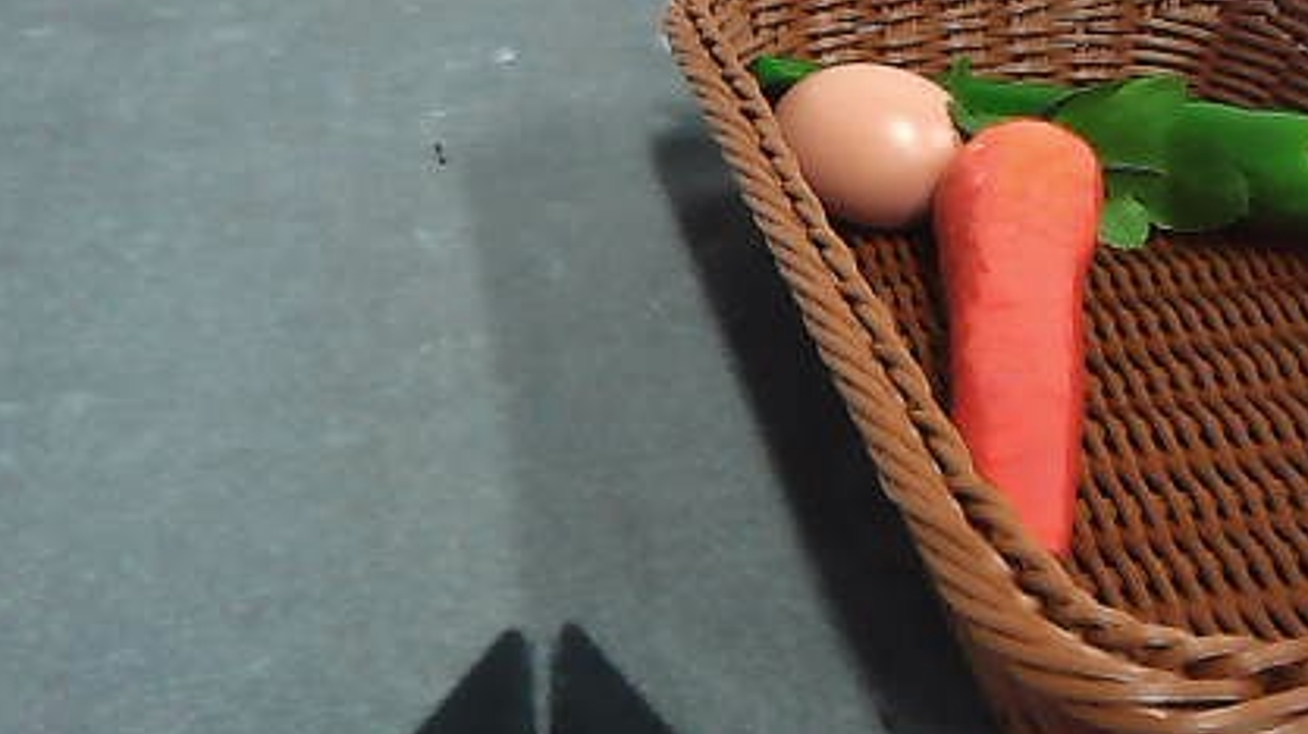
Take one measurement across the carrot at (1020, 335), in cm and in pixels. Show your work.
Real size ≈ 2.9 cm
Edges: (947, 330), (1085, 341)
Apparent size = sqrt((1085 - 947)^2 + (341 - 330)^2) = 138 px
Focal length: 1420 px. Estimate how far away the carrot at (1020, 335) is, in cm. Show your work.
Depth = focal length * real size / apparent size = 1420 * 2.9 / 138 = 29.8 cm
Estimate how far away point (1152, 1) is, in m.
0.443
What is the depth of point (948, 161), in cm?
37.2
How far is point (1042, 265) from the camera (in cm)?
31.9
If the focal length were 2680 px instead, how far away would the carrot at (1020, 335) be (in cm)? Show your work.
Depth = focal length * real size / apparent size = 2680 * 2.9 / 138 = 56.3 cm
